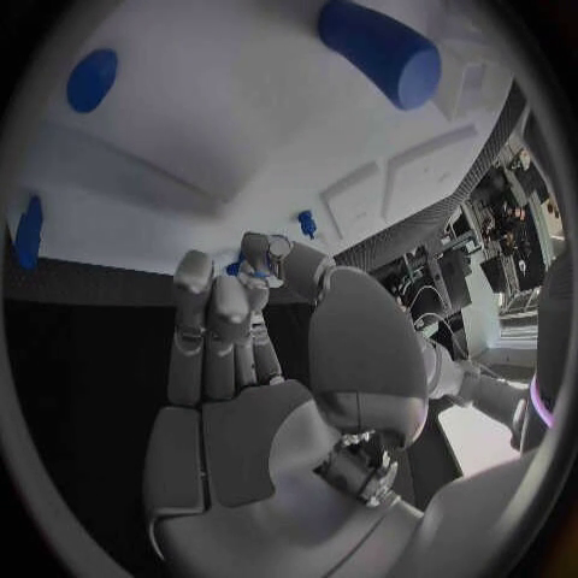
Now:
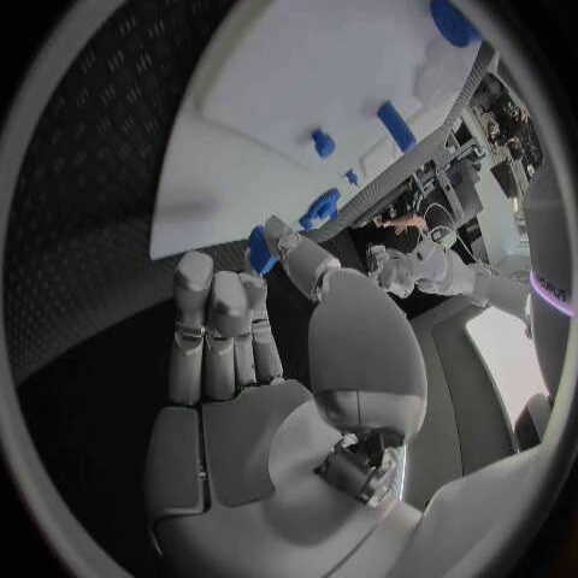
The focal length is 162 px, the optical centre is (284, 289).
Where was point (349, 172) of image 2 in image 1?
[304, 216]
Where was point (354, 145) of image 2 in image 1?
[298, 151]
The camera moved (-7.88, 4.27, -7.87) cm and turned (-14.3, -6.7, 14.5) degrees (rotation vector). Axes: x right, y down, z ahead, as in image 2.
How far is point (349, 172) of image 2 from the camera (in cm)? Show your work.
Same point in image 1: (304, 216)
Lens distortion: too large to triangulate
Estimated depth ~ 20.0 cm
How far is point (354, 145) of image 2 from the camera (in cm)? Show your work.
Same point in image 1: (298, 151)
Lens distortion: too large to triangulate
Estimated depth ~ 14.2 cm
